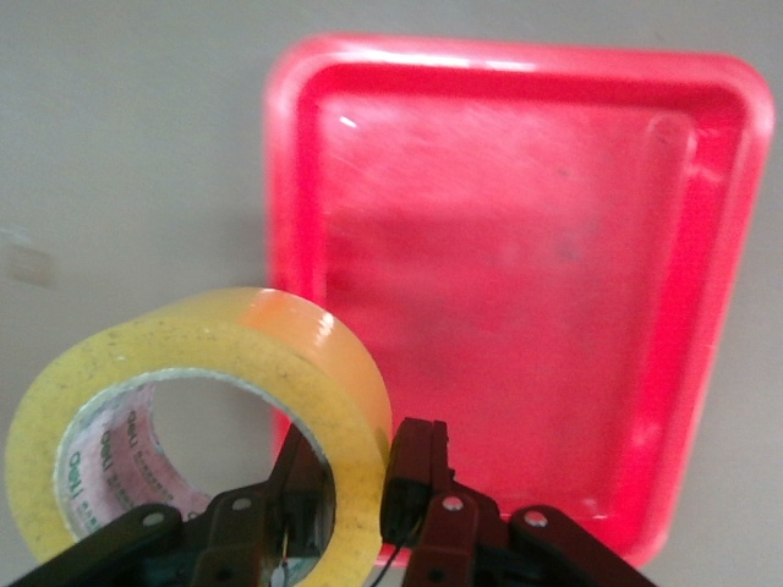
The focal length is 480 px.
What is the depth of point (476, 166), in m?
0.277
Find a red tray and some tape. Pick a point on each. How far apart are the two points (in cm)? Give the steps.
Red tray: at (514, 246), depth ~ 29.0 cm
Tape: at (196, 416), depth ~ 32.8 cm
Gap across the image ~ 24.0 cm
Depth gap = 32.8 - 29.0 = 3.8 cm
Distance = sqrt(gap across the image**2 + depth gap**2) = sqrt(24.0**2 + 3.8**2) = 24.3 cm
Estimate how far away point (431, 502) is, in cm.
10.5
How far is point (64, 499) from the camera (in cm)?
13.2
